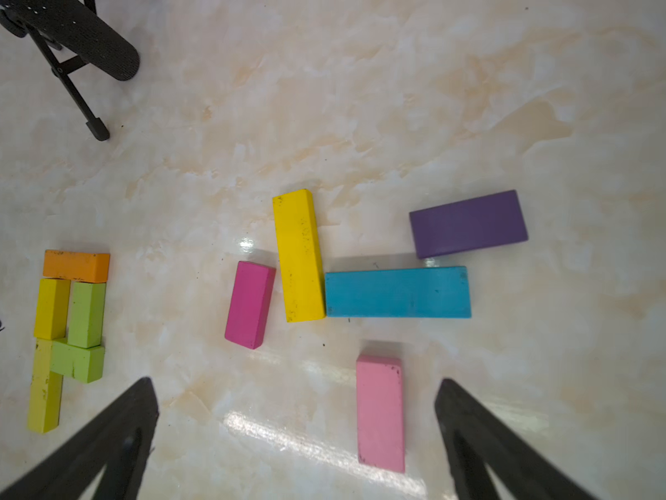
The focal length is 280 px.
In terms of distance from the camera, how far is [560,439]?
0.587 feet

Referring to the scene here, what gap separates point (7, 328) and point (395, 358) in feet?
1.518

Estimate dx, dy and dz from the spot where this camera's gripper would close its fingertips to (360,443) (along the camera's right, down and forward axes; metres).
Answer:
(0.027, 0.069, 0.093)

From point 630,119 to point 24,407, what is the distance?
0.592 m

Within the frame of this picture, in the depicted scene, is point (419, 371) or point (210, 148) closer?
point (419, 371)

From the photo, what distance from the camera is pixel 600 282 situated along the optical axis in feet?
0.591

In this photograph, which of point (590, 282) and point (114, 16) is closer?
point (590, 282)

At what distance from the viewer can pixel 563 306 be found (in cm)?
18.3

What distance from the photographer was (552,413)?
0.181m

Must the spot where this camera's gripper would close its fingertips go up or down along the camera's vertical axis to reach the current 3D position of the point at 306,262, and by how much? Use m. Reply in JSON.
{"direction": "up", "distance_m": 0.040}

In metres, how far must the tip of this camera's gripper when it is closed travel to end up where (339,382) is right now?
0.121

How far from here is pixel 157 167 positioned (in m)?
0.264

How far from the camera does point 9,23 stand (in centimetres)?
20.9

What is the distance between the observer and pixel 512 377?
0.611 feet

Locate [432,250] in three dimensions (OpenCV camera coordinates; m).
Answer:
(0.062, 0.000, 0.188)

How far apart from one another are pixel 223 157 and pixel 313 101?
93 millimetres

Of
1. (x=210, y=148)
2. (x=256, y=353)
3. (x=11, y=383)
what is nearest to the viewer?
(x=256, y=353)

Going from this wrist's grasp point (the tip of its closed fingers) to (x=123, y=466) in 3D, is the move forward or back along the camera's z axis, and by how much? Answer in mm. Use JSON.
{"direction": "back", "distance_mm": 20}

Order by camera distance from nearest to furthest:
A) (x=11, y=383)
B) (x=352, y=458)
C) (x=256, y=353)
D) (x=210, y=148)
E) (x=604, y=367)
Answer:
(x=604, y=367) → (x=352, y=458) → (x=256, y=353) → (x=210, y=148) → (x=11, y=383)

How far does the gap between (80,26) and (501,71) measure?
346 mm

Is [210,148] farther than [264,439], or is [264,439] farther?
[210,148]

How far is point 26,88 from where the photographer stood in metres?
0.330

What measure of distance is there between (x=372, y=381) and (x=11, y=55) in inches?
24.42

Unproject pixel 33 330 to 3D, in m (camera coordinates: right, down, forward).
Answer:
(-0.357, 0.089, 0.294)

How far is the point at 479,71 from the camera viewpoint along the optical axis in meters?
0.203

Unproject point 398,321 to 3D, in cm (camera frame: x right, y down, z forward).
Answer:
(4.4, 4.6, 20.3)

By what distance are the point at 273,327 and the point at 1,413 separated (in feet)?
1.251
